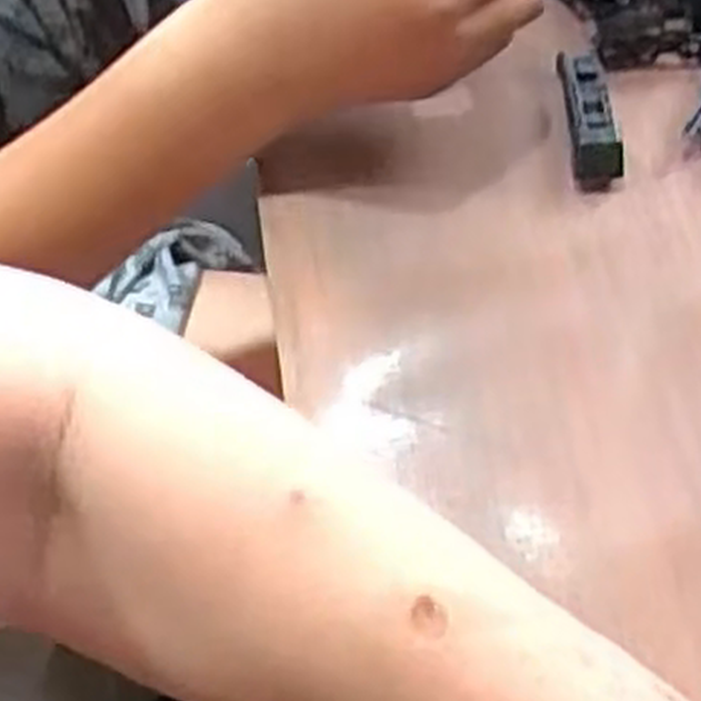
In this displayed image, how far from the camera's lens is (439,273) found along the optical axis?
435 millimetres

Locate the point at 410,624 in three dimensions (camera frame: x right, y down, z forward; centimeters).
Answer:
(1.3, 6.0, 25.5)

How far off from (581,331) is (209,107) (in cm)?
15.7

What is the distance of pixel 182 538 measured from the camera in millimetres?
253

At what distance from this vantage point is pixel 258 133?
442 mm

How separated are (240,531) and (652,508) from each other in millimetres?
175

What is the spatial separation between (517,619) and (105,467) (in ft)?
0.326

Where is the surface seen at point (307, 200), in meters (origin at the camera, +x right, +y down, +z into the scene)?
(-0.016, -0.058, 0.455)

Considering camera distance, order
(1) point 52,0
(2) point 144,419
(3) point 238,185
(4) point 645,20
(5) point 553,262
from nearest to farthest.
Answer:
(2) point 144,419 < (5) point 553,262 < (4) point 645,20 < (3) point 238,185 < (1) point 52,0

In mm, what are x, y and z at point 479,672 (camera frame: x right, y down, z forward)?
(29, 72, 256)

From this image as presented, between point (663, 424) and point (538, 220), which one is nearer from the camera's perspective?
point (663, 424)

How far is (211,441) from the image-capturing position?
0.846 feet

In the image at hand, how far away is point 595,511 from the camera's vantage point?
381 millimetres

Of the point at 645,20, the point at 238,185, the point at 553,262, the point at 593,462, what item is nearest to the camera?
the point at 593,462

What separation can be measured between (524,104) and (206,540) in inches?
11.02

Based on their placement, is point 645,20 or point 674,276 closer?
point 674,276

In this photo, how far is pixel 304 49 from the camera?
409 mm

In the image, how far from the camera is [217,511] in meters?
0.254

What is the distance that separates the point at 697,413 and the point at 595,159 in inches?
4.40

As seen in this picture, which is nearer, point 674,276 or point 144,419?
point 144,419

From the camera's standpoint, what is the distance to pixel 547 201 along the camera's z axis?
446 mm

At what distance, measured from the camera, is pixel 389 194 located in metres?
0.458

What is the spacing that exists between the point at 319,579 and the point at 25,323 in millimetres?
85
